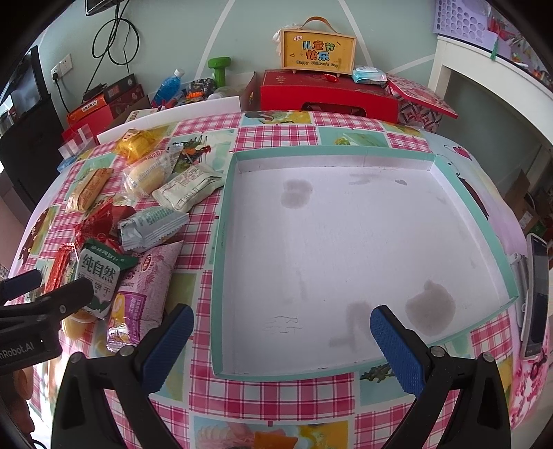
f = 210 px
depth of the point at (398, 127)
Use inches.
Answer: 12.1
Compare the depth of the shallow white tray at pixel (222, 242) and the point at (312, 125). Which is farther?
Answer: point at (312, 125)
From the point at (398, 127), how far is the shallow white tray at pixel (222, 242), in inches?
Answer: 14.5
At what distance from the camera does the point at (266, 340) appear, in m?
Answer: 0.145
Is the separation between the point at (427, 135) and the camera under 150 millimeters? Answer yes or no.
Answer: no
